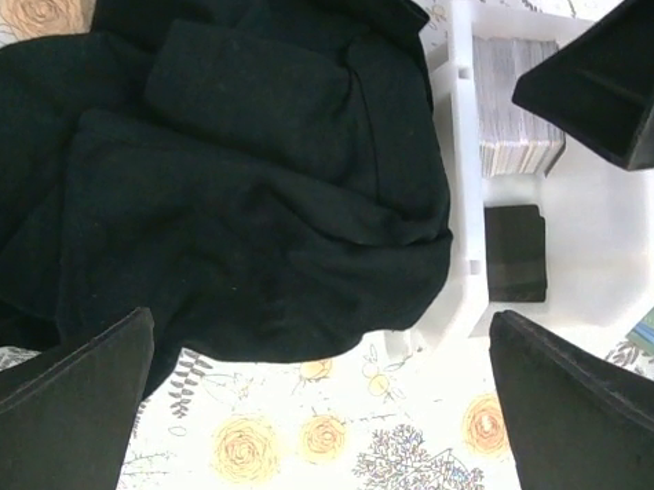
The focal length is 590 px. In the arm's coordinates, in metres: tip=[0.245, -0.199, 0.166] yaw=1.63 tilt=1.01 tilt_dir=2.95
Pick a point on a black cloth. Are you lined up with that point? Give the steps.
Black cloth: pixel (175, 163)
Where the gripper would land if lowered straight down: (232, 313)
Error right in the image ≈ -0.027 m
Error up in the image ≈ 0.060 m
Image right, in the arm's axes = (cos(yaw), sin(yaw)) = (cos(1.63), sin(1.63)) = (-0.059, 0.998)
Image up, in the arm's axes = (-sin(yaw), cos(yaw)) = (-0.998, -0.059)
Move = error right * image right + error up * image up = -0.027 * (-0.059, 0.998) + 0.060 * (-0.998, -0.059) = (-0.058, -0.030) m
Goal = tip + move = (0.245, -0.199) + (-0.058, -0.030) = (0.187, -0.229) m
Length of the move = sqrt((-0.058)^2 + (-0.030)^2) = 0.065 m
Lined up (within 0.02 m)? 0.065 >= 0.02, so no
